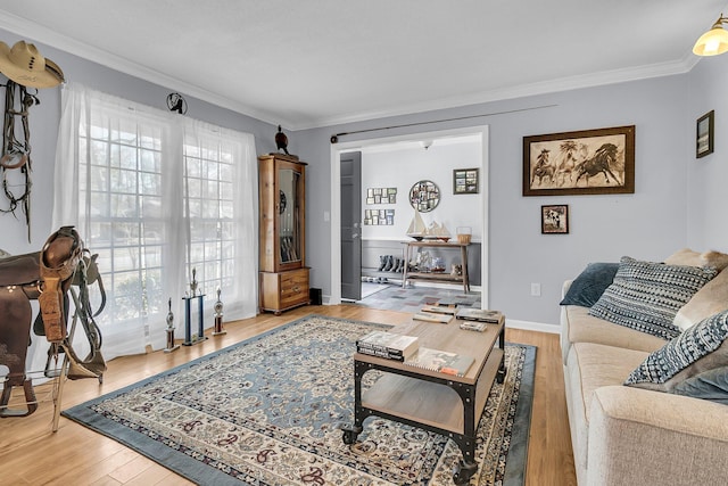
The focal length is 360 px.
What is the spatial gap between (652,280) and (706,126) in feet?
5.30

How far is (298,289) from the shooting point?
4641 millimetres

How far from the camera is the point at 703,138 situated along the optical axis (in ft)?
9.20

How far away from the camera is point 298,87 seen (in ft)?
11.9

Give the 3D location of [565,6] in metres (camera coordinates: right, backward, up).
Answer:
(1.29, -2.29, 1.52)

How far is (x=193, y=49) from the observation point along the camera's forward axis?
2838 millimetres

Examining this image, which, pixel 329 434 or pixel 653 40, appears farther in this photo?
pixel 653 40

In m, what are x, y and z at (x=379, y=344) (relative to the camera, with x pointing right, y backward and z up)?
(0.07, -1.72, -0.49)

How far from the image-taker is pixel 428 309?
2609 millimetres

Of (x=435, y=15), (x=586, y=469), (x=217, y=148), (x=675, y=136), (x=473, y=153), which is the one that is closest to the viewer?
(x=586, y=469)

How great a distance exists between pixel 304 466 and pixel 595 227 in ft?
10.9

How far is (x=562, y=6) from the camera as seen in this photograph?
7.50 ft

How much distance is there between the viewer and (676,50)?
2895mm

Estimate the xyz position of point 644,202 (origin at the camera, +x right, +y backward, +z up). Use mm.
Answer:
(2566, -3264, 375)

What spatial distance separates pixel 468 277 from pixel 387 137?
3.00m

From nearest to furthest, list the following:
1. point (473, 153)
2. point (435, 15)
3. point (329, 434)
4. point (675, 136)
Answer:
point (329, 434) < point (435, 15) < point (675, 136) < point (473, 153)

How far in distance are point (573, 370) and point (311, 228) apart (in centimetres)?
383

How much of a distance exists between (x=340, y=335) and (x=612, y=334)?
7.34 ft

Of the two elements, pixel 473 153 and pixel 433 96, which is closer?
pixel 433 96

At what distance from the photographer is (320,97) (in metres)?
3.93

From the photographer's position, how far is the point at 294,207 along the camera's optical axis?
15.6 ft

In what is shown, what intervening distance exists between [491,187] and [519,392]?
2.23 metres

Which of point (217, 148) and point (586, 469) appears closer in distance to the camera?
point (586, 469)
